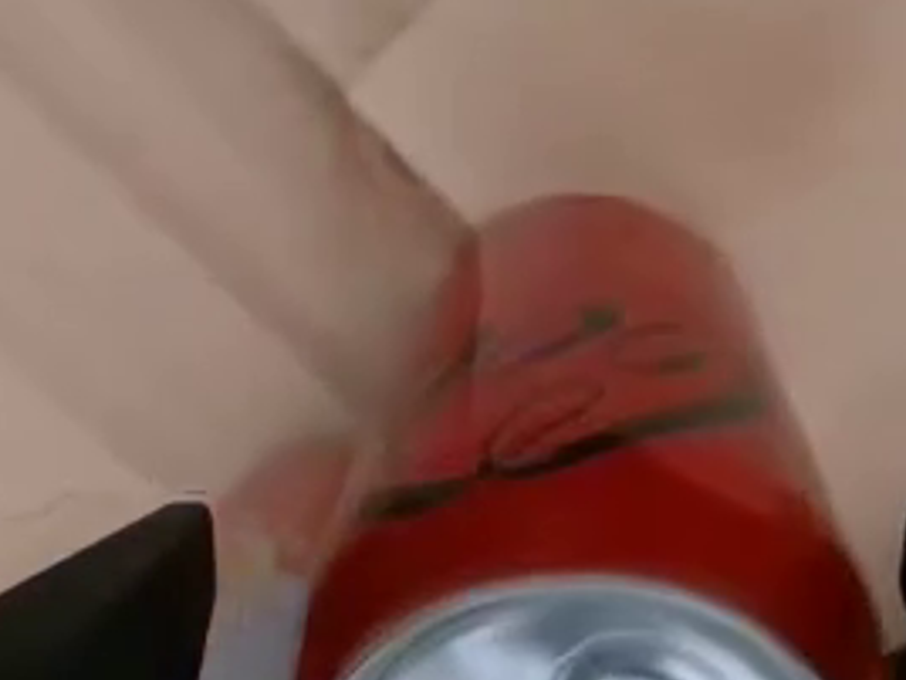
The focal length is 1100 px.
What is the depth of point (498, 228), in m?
0.19
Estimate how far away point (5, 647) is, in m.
0.07
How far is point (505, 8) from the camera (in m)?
0.19
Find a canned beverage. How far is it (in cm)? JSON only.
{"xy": [593, 654], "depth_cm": 8.9}
